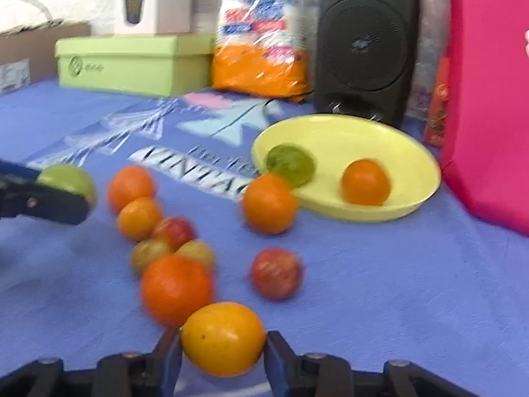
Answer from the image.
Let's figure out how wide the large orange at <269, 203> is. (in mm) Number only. 39
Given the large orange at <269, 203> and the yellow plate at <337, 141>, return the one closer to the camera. large orange
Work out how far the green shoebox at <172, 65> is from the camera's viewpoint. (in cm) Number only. 49.0
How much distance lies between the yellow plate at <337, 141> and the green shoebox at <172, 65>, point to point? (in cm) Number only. 25.8
